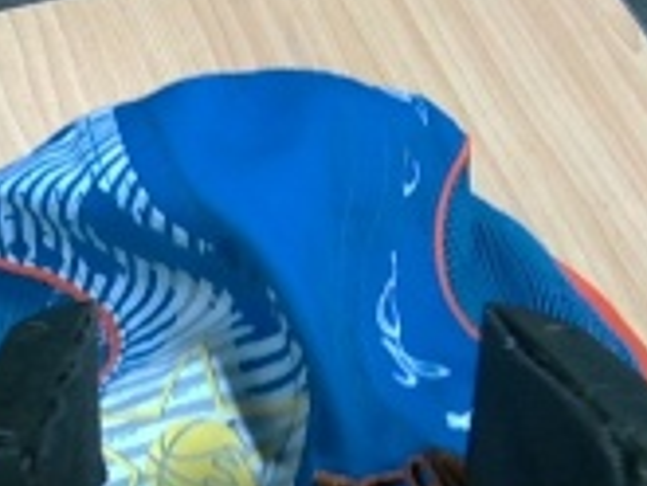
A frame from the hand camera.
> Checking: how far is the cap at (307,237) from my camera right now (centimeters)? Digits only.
14
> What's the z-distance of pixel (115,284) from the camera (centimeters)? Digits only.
15
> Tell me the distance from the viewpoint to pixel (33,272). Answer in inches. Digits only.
7
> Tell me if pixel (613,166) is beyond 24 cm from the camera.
Yep.
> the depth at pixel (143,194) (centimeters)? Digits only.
14
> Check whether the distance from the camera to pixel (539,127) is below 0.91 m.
Yep.
